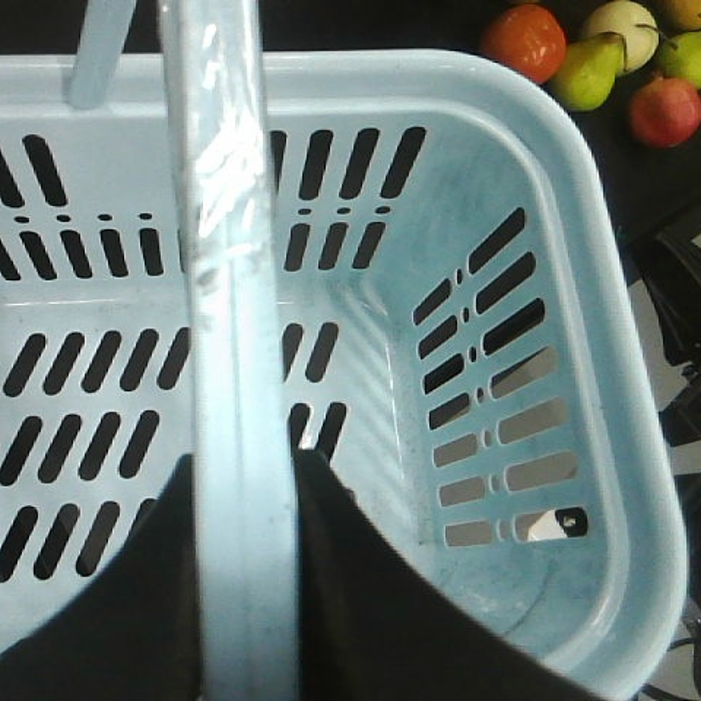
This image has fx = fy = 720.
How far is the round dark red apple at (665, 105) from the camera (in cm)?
75.2
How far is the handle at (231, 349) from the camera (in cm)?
9.3
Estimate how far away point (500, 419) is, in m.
0.26
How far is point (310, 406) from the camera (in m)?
0.34
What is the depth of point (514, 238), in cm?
24.2
